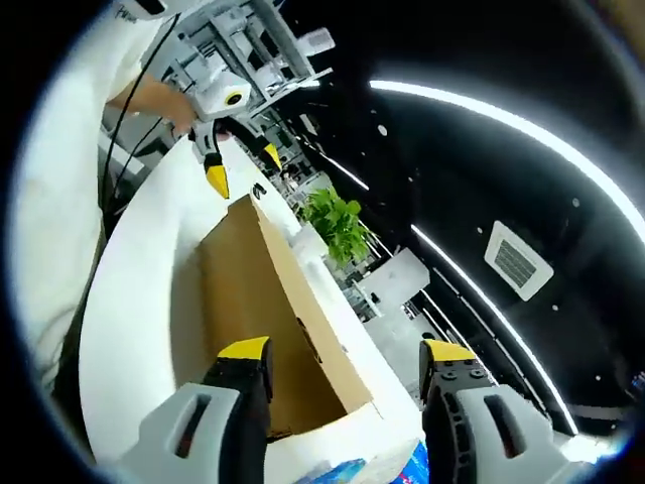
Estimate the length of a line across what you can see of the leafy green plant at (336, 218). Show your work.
Real size ≈ 35.2 cm
Edge pixels: (317, 191), (364, 257)
Size in the image = sqrt((364 - 317)^2 + (257 - 191)^2) = 81 px
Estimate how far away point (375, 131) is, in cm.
338.4
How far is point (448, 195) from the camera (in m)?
2.793
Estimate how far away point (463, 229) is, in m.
2.928
